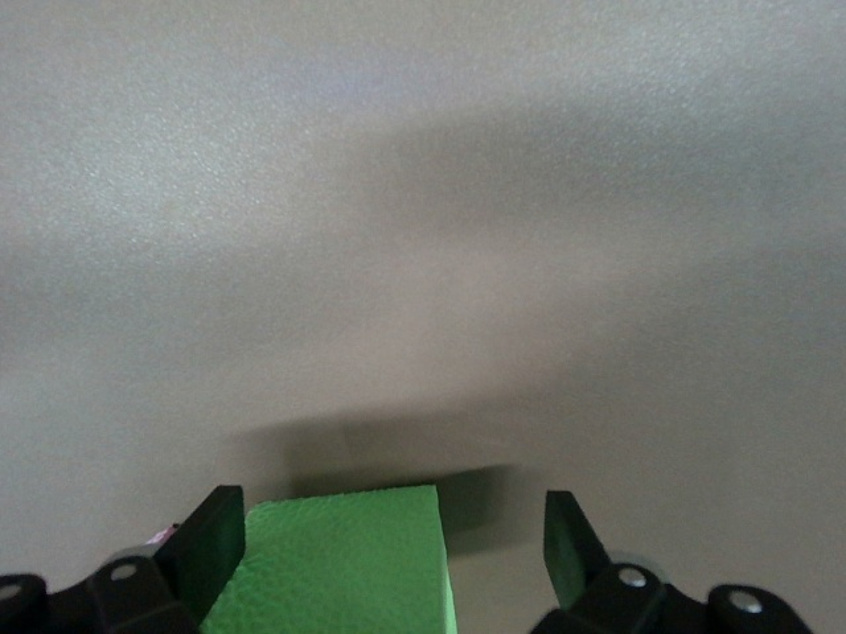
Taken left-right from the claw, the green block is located 0.9 centimeters left.
